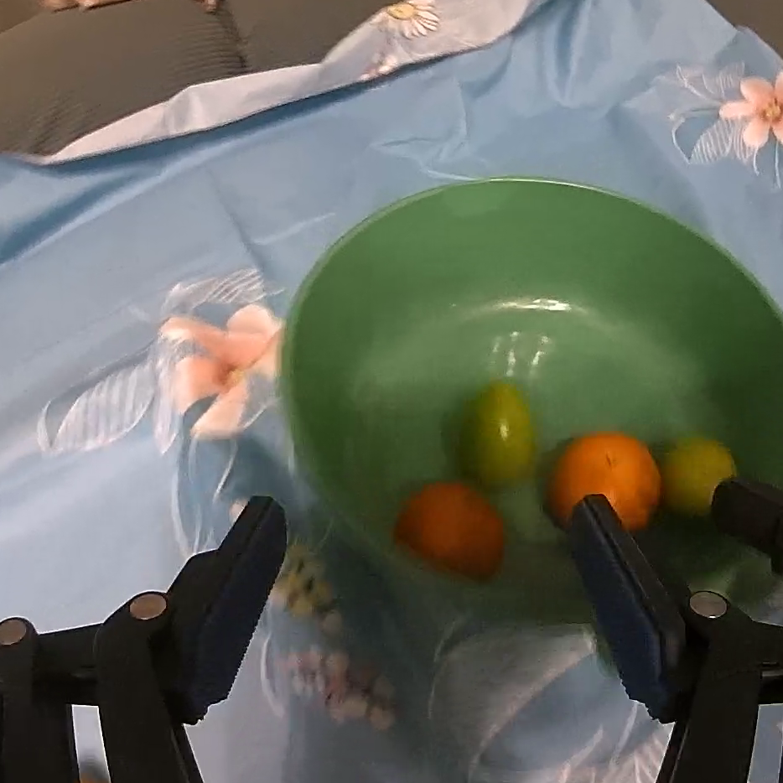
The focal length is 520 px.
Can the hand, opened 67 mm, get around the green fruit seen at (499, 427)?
yep

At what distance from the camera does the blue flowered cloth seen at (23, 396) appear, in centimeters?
Somewhere near 24.0 cm.

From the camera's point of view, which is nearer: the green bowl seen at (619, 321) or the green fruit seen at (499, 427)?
The green fruit is nearer.

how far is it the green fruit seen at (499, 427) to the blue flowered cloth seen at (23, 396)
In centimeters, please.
They're about 27.7 cm apart.

